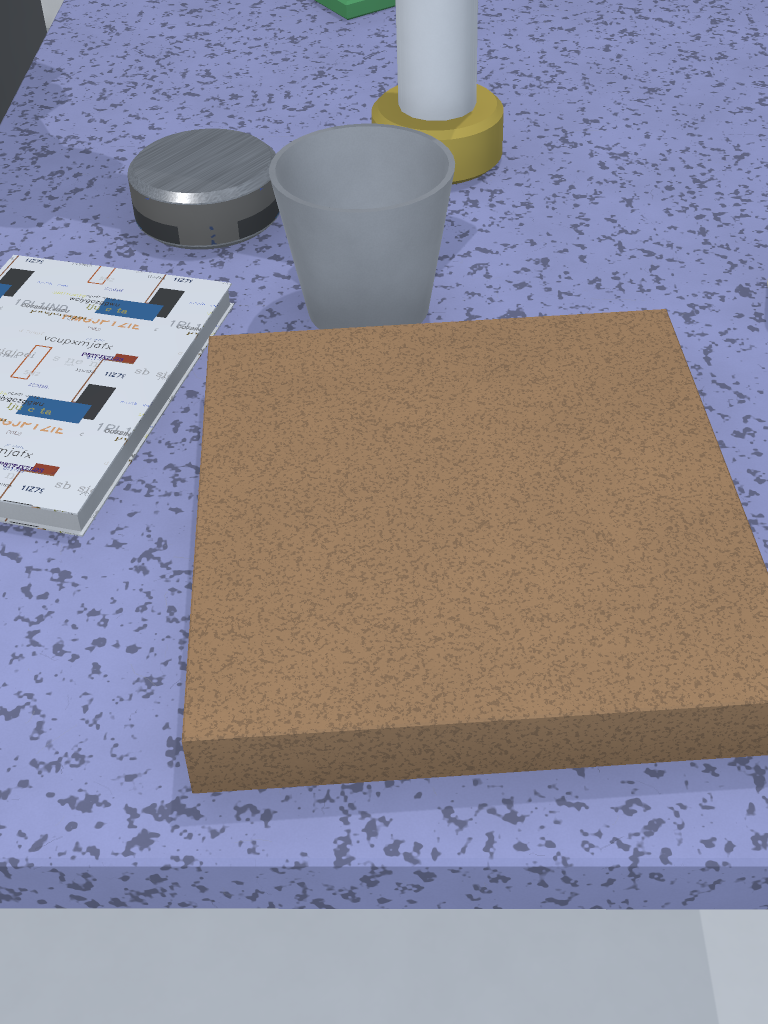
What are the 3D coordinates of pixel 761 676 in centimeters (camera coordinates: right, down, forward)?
(13.2, 5.7, 47.4)

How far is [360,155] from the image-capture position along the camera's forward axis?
69.6 centimetres

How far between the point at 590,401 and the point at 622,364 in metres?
0.03

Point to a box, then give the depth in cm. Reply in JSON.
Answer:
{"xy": [466, 557], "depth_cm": 52.3}

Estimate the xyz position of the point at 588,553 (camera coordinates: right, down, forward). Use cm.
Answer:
(7.9, 1.6, 52.3)

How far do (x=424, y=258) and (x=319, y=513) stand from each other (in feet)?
0.58

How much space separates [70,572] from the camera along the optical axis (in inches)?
22.38

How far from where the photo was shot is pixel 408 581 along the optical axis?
1.688 feet

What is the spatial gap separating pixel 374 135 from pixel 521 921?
3.039ft

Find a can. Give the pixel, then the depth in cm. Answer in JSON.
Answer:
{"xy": [203, 188], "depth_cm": 74.0}

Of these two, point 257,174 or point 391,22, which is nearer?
point 257,174

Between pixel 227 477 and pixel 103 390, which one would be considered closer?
pixel 227 477

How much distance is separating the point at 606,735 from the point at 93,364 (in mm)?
322

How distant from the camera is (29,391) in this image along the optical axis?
64.2 cm

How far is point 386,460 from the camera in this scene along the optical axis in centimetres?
56.8

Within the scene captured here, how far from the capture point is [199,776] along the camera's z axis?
0.47 meters

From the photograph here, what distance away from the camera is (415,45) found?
2.514ft

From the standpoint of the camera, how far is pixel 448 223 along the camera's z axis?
2.535ft

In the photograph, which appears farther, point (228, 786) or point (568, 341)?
point (568, 341)
